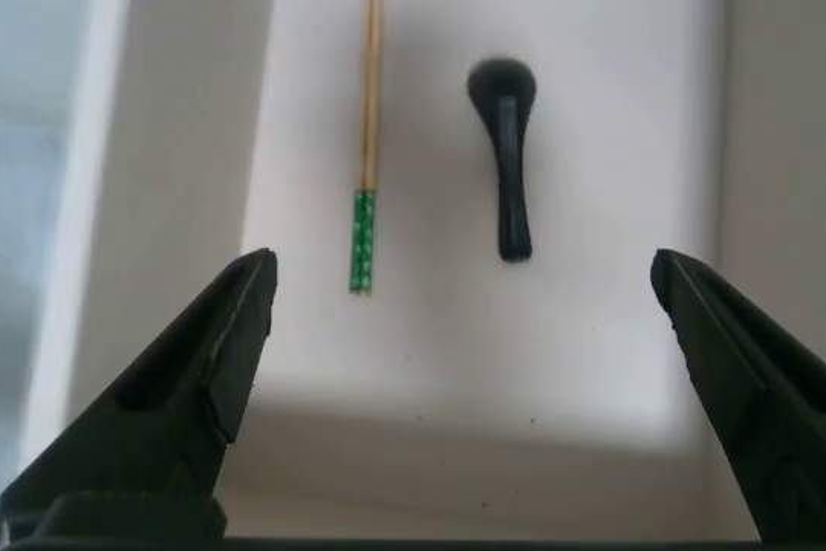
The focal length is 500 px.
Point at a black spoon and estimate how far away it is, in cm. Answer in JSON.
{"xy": [499, 81], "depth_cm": 34.3}
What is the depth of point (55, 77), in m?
0.47
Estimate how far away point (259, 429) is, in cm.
34.6
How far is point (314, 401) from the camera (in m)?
0.35
